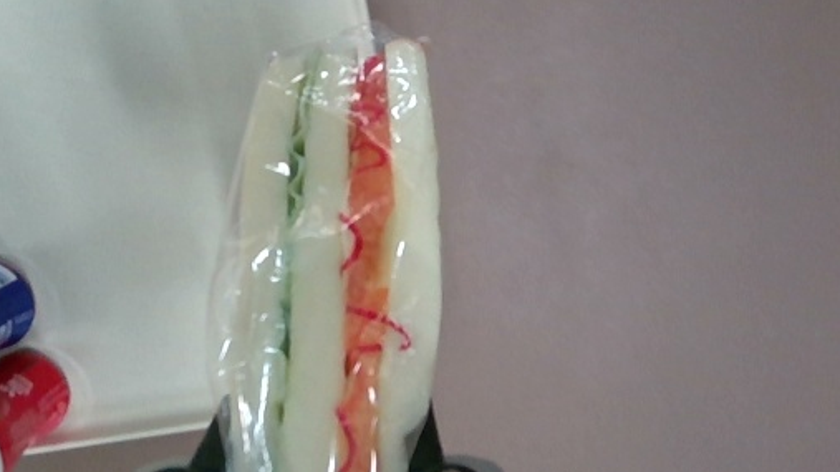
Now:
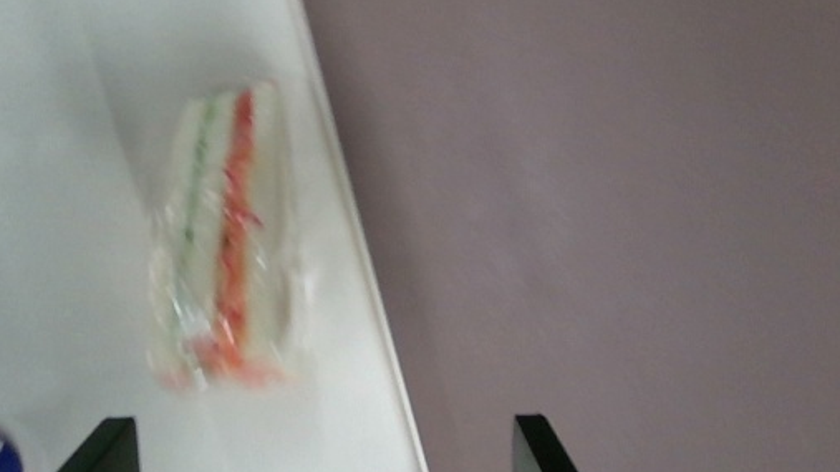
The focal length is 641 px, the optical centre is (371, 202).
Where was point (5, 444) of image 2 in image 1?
[18, 278]
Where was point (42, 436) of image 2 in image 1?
[53, 275]
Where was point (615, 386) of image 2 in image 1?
[629, 269]
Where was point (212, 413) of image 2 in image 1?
[221, 263]
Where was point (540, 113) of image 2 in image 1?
out of view
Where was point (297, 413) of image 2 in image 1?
hidden
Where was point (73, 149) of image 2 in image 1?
out of view
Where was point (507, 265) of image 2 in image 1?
[530, 135]
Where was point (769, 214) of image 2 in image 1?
[813, 101]
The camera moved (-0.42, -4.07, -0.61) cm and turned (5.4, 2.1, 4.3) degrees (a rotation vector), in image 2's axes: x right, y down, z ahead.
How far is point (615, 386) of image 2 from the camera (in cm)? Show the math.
In image 1: (629, 269)
Lens distortion: small
Corrected for the turn = (629, 269) rotated by (-5.4, -2.1, -4.3) degrees = (612, 311)
Parallax in y = 311 - 386 = -75 px
Pixels from centre = 311 - 202 = 109 px
Depth = (focal length × move down - pixels from centre × move ahead) / parallax = (641 × (-4.07) - 109 × (-0.61)) / (-75) = (-2608.87 - (-66.49)) / (-75) = -2542.38 / (-75) = 33.9 cm
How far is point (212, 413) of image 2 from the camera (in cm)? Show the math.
In image 1: (221, 263)
Lens distortion: small
Corrected for the turn = (221, 263) rotated by (-5.4, -2.1, -4.3) degrees = (201, 338)
Parallax in y = 338 - 413 = -75 px
Pixels from centre = 338 - 202 = 136 px
Depth = (focal length × move down - pixels from centre × move ahead) / parallax = (641 × (-4.07) - 136 × (-0.61)) / (-75) = (-2608.87 - (-82.96)) / (-75) = -2525.91 / (-75) = 33.7 cm
